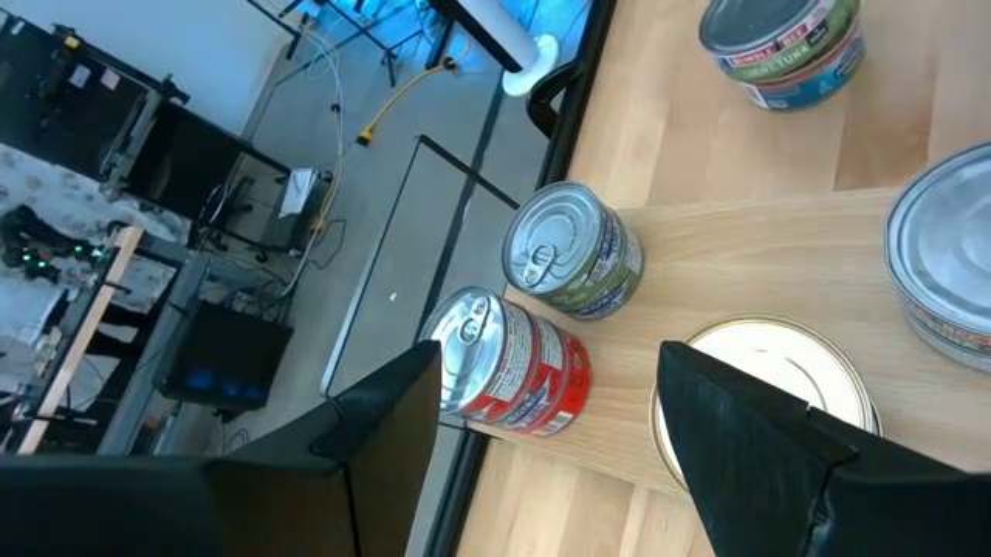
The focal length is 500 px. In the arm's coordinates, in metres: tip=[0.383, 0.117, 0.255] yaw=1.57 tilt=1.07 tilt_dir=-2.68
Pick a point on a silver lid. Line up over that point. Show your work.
Silver lid: pixel (937, 245)
Going straight down, the gripper lands at: (817, 505)
Gap right in the picture ≈ 0.091 m
Gap up in the picture ≈ 0.078 m
Picture right, in the arm's axes = (cos(yaw), sin(yaw)) = (cos(1.57), sin(1.57)) = (0.001, 1.000)
Picture up, in the arm's axes = (-sin(yaw), cos(yaw)) = (-1.000, 0.001)
Move = gap right * picture right + gap up * picture up = 0.091 * (0.001, 1.000) + 0.078 * (-1.000, 0.001) = (-0.078, 0.091) m
Target = tip + move = (0.383, 0.117) + (-0.078, 0.091) = (0.305, 0.208) m
Length of the move = sqrt((-0.078)^2 + 0.091^2) = 0.120 m
Lined up before moving (within 0.02 m)? 0.120 >= 0.02, so no
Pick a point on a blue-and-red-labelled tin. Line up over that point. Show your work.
Blue-and-red-labelled tin: pixel (796, 92)
Going straight down, the gripper lands at: (817, 505)
Gap right in the picture ≈ 0.075 m, ignoring height (the point only appears left of the landing spot because of the viewpoint)
Gap up in the picture ≈ 0.266 m
Picture right, in the arm's axes = (cos(yaw), sin(yaw)) = (cos(1.57), sin(1.57)) = (0.001, 1.000)
Picture up, in the arm's axes = (-sin(yaw), cos(yaw)) = (-1.000, 0.001)
Move = gap right * picture right + gap up * picture up = 0.075 * (0.001, 1.000) + 0.266 * (-1.000, 0.001) = (-0.266, 0.075) m
Target = tip + move = (0.383, 0.117) + (-0.266, 0.075) = (0.117, 0.192) m
Length of the move = sqrt((-0.266)^2 + 0.075^2) = 0.276 m
Lined up before moving (within 0.02 m)? 0.276 >= 0.02, so no
